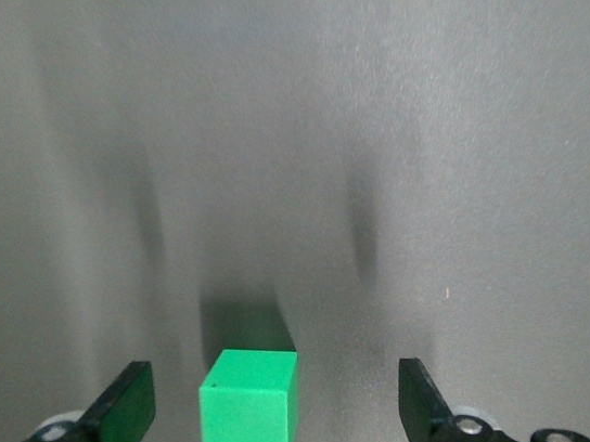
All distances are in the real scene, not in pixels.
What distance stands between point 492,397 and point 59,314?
0.20 metres

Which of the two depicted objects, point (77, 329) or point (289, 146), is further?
point (77, 329)

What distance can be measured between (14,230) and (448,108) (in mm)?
195

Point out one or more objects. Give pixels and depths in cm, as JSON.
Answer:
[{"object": "green cube", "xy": [249, 410], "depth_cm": 15.6}]

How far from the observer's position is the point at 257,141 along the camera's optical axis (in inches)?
6.86

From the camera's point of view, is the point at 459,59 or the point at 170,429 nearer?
the point at 459,59

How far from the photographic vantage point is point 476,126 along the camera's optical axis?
6.48 inches

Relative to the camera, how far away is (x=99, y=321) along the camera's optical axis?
0.19m

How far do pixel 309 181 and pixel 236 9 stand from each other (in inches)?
2.91

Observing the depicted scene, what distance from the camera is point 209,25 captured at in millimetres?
169

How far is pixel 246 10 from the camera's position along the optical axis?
0.17 m

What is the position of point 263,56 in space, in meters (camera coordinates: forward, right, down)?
(0.169, -0.013, -0.066)

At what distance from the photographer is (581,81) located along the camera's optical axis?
158 millimetres

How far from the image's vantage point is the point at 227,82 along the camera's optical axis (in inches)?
6.77

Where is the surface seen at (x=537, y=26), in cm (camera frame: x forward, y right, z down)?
(15.7, 9.2, -7.4)

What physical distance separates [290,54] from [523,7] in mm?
90

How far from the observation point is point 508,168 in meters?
0.17
